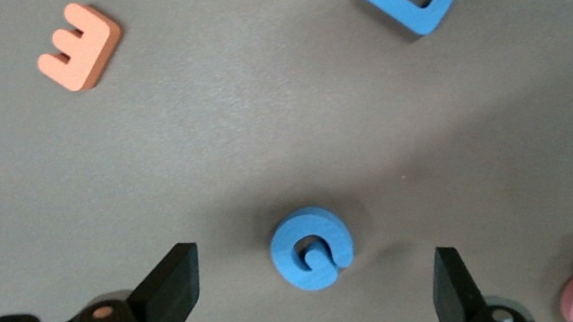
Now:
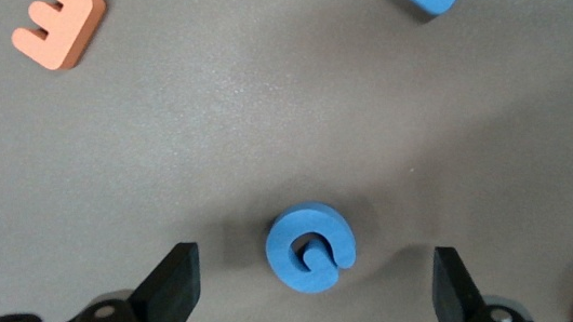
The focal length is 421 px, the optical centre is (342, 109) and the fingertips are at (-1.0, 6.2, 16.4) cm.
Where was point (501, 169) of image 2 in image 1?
[485, 174]
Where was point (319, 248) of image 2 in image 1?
[319, 249]
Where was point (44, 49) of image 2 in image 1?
[67, 72]
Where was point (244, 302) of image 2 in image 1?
[251, 298]
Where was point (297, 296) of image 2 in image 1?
[300, 293]
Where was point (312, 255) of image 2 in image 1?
[313, 256]
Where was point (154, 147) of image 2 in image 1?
[167, 159]
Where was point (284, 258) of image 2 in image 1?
[287, 259]
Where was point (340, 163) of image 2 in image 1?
[337, 171]
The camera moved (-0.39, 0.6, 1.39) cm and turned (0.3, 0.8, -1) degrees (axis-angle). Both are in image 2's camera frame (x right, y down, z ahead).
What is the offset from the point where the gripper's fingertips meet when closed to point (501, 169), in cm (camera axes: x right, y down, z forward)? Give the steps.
Match in image 1: (485, 174)
Lens distortion: small
Without the rotation = (485, 174) rotated by (-0.3, -0.8, 1) degrees = (477, 178)
Shift in x = 477 - 501 = -24 px
Pixels from centre = 477 - 342 = 135 px
Depth = (focal length * move right - pixels from centre * move ahead) / shift = (421 * (-0.39) - 135 * 1.39) / (-24) = (-164.19 - 187.65) / (-24) = -351.84 / (-24) = 14.7 cm
Right of the camera = (x - centre x) * depth / focal length = (501 - 342) * 14.7 / 421 = 5.6 cm
Down from the camera = (y - centre y) * depth / focal length = (169 - 109) * 14.7 / 421 = 2.1 cm
Offset = (right, down, depth) - fingertips = (5.6, 2.1, 14.7) - (-1.0, 6.2, 16.4) = (6.6, -4.1, -1.7) cm
Is that point where the fingertips would close? no
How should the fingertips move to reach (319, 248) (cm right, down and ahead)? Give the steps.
Match in image 1: (319, 249)
Lens distortion: small
Without the rotation = (319, 249) rotated by (-0.3, -0.8, 1) degrees = (311, 251)
Shift in x = 311 - 319 = -8 px, too small to triangulate
Depth by eye: about 15.3 cm
Right of the camera = (x - centre x) * depth / focal length = (319 - 342) * 15.3 / 421 = -0.8 cm
Down from the camera = (y - centre y) * depth / focal length = (248 - 109) * 15.3 / 421 = 5.1 cm
Offset = (right, down, depth) - fingertips = (-0.8, 5.1, 15.3) - (-1.0, 6.2, 16.4) = (0.2, -1.1, -1.1) cm
Is that point where the fingertips would close? maybe
